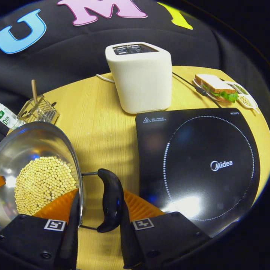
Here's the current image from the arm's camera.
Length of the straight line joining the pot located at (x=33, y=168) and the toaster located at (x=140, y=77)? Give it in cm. 30.6 cm.
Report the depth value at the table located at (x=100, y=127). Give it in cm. 29.1 cm.
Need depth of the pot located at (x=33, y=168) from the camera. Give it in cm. 17.5 cm.
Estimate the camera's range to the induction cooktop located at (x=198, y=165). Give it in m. 0.166 m.
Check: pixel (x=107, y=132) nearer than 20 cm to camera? Nope.
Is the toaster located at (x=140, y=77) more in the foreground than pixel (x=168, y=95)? Yep.
